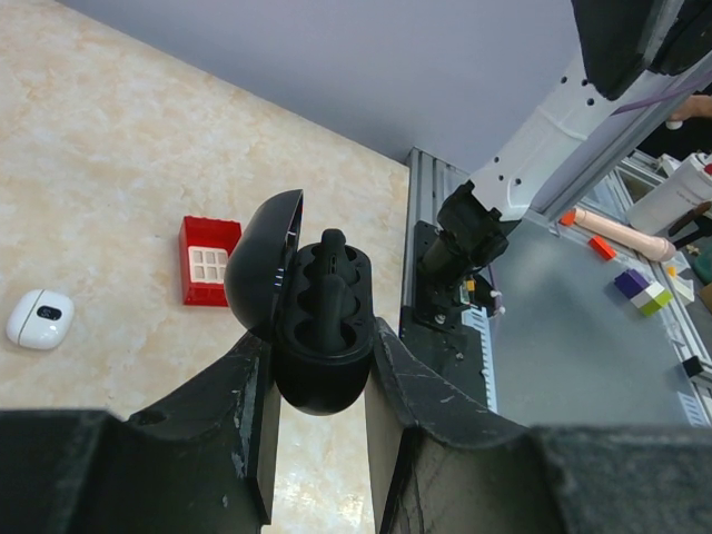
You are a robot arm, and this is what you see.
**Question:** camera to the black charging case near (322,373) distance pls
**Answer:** 10.7 cm

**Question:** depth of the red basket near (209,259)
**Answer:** 53.1 cm

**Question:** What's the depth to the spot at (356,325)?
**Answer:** 11.7 cm

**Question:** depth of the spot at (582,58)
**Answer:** 47.0 cm

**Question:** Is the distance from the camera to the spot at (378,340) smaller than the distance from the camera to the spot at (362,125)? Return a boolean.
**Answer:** true

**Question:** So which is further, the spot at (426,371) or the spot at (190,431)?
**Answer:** the spot at (426,371)

